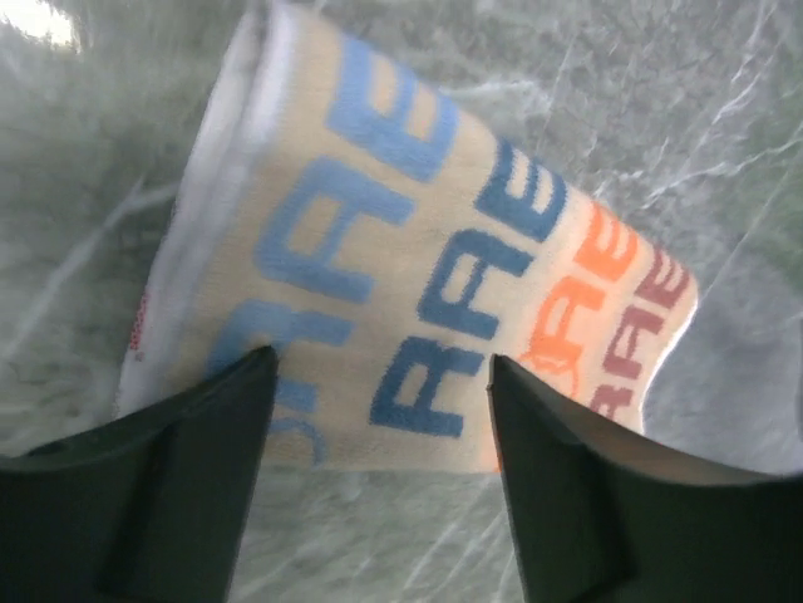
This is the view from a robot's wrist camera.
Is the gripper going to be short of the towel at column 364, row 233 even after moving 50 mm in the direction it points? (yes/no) No.
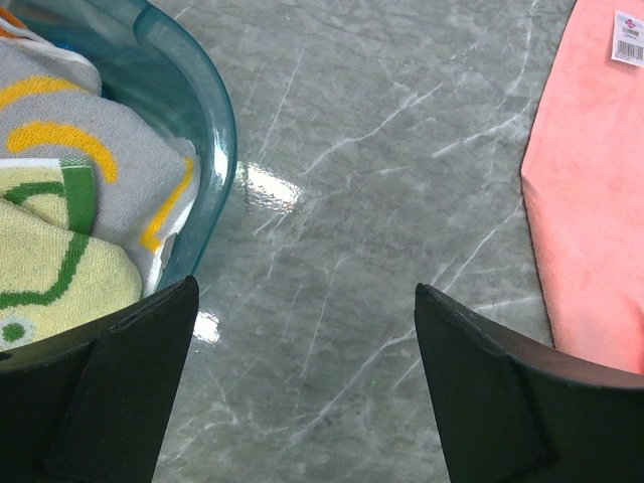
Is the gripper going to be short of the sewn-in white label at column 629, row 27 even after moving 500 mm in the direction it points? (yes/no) No.
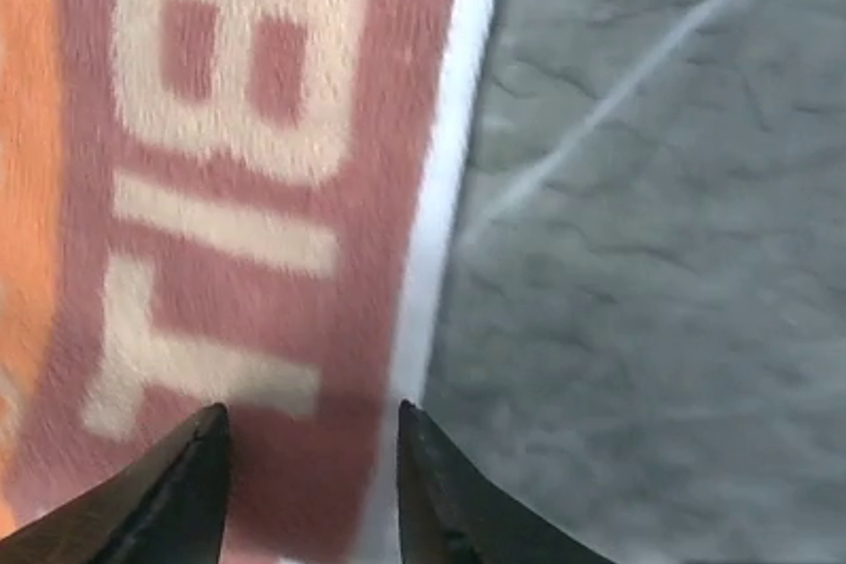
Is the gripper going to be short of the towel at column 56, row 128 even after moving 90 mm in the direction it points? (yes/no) No.
